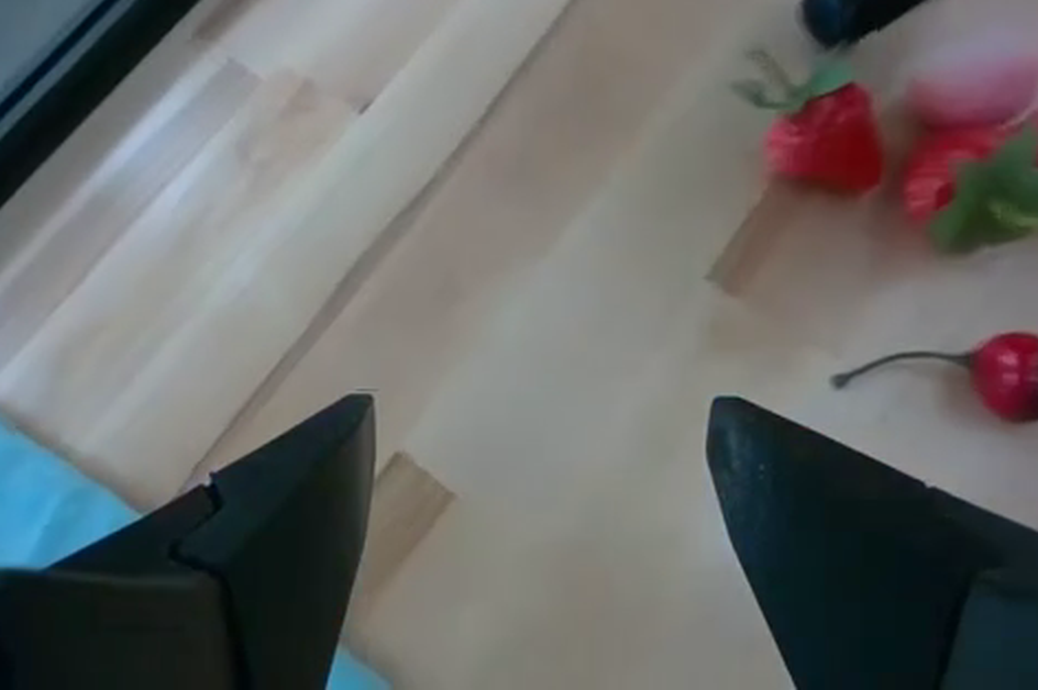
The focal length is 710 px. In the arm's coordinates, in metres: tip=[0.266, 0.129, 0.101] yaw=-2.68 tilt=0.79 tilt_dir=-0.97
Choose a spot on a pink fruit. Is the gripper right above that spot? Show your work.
Pink fruit: pixel (979, 82)
Going straight down, the gripper lands at: (565, 515)
Gap right in the image ≈ 0.122 m
Gap up in the image ≈ 0.109 m
Image right, in the arm's axes = (cos(yaw), sin(yaw)) = (cos(-2.68), sin(-2.68)) = (-0.895, -0.445)
Image up, in the arm's axes = (-sin(yaw), cos(yaw)) = (0.445, -0.895)
Move = gap right × image right + gap up × image up = 0.122 × (-0.895, -0.445) + 0.109 × (0.445, -0.895) = (-0.061, -0.152) m
New position = tip + move = (0.266, 0.129) + (-0.061, -0.152) = (0.205, -0.023) m
Length of the move = √((-0.061)² + (-0.152)²) = 0.164 m
Lined up (within 0.02 m)? 0.164 ≥ 0.02, so no
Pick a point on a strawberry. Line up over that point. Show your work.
Strawberry: pixel (821, 137)
Going straight down, the gripper lands at: (565, 515)
Gap right in the image ≈ 0.079 m
Gap up in the image ≈ 0.097 m
Image right, in the arm's axes = (cos(yaw), sin(yaw)) = (cos(-2.68), sin(-2.68)) = (-0.895, -0.445)
Image up, in the arm's axes = (-sin(yaw), cos(yaw)) = (0.445, -0.895)
Move = gap right × image right + gap up × image up = 0.079 × (-0.895, -0.445) + 0.097 × (0.445, -0.895) = (-0.028, -0.122) m
New position = tip + move = (0.266, 0.129) + (-0.028, -0.122) = (0.238, 0.007) m
Length of the move = √((-0.028)² + (-0.122)²) = 0.125 m
Already lined up (within 0.02 m)? 0.125 ≥ 0.02, so no
